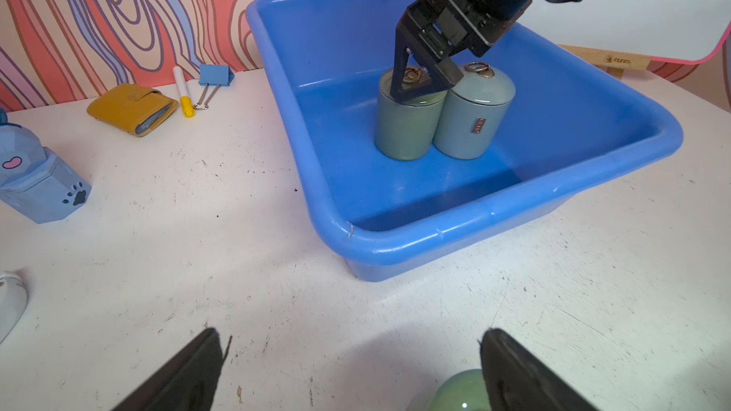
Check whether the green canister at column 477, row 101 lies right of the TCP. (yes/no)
Yes
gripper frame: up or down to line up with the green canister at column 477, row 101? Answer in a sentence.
In gripper coordinates, pointing straight at the green canister at column 477, row 101 requires the gripper to move up.
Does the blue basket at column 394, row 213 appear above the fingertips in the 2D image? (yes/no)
Yes.
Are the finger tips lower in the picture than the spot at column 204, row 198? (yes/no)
Yes.
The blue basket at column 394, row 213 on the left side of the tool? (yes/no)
No
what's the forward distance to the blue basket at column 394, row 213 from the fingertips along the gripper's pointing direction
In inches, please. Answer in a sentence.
Along the tool axis, the blue basket at column 394, row 213 sits beyond the tool tip by 8.2 inches.
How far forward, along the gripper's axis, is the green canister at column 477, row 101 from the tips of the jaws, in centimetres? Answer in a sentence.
To be level with the green canister at column 477, row 101, the gripper must still advance 24.8 centimetres.
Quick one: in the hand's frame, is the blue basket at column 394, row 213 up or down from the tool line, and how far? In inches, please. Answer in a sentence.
In the gripper's frame, the vertical correction needed to align with the blue basket at column 394, row 213 is 3.1 inches down.
